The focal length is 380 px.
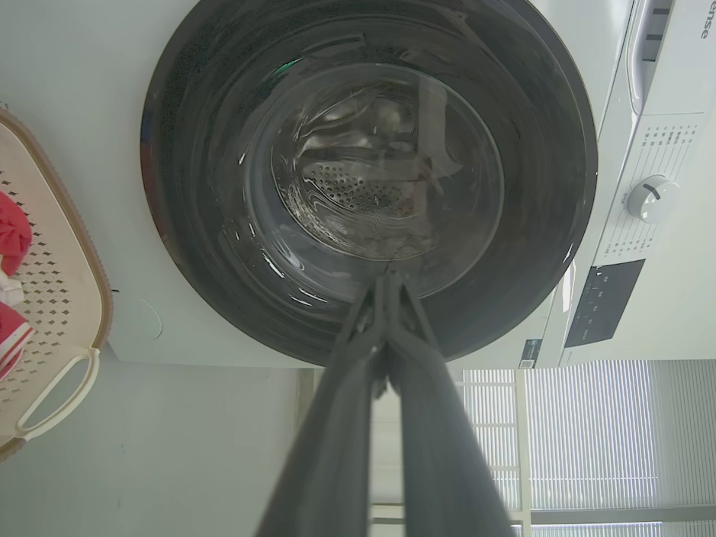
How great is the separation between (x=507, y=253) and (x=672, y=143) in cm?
21.9

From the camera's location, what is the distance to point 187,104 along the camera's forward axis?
1.249ft

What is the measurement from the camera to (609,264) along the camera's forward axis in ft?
1.517

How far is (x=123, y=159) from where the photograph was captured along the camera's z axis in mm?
464

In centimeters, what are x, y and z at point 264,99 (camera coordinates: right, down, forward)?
(-9.7, -17.6, 39.6)

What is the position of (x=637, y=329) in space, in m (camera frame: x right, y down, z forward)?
(0.423, 0.094, 0.522)

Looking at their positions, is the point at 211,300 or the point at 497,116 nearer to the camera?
the point at 497,116

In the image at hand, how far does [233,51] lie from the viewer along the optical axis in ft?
1.147

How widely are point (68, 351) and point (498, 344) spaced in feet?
1.838

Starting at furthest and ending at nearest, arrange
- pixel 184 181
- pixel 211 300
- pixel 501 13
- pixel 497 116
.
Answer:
1. pixel 211 300
2. pixel 184 181
3. pixel 497 116
4. pixel 501 13

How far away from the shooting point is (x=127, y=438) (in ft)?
2.447

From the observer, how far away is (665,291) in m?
0.482

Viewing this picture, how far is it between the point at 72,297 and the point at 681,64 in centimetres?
74.0

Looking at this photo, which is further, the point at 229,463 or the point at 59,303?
the point at 229,463

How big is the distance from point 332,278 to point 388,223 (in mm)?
116

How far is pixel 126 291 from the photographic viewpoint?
0.586 m

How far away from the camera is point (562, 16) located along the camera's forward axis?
0.320 m

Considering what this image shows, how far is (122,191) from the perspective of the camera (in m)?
0.488

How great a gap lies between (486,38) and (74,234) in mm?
492

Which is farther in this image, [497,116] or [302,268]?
[302,268]

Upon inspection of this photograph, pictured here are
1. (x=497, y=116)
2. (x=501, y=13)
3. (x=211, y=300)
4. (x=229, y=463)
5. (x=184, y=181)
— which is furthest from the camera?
(x=229, y=463)

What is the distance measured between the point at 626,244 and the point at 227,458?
3.689 feet

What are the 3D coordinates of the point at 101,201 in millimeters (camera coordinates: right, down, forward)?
(-323, -85, 501)
